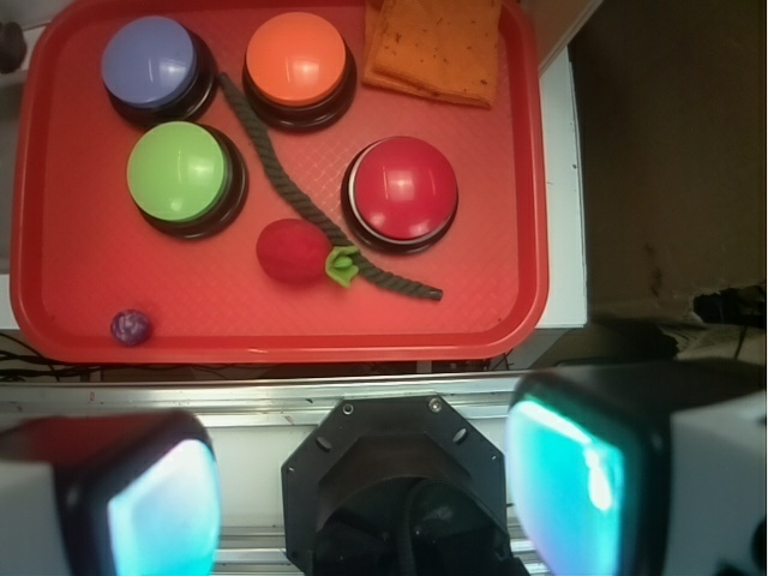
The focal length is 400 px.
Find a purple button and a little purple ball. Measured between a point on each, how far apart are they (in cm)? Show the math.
Purple button: pixel (149, 63), depth: about 26.7 cm
Little purple ball: pixel (131, 325), depth: about 27.4 cm
Difference in the image plane: about 18.7 cm
Depth difference = 27.4 - 26.7 = 0.7 cm
Distance = sqrt(difference in the image plane^2 + depth difference^2) = sqrt(18.7^2 + 0.7^2) = 18.7 cm
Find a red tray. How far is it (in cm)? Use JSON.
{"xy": [528, 180], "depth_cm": 30.2}
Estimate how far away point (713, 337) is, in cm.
29.9
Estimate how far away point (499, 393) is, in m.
0.294
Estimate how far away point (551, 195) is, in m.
0.315
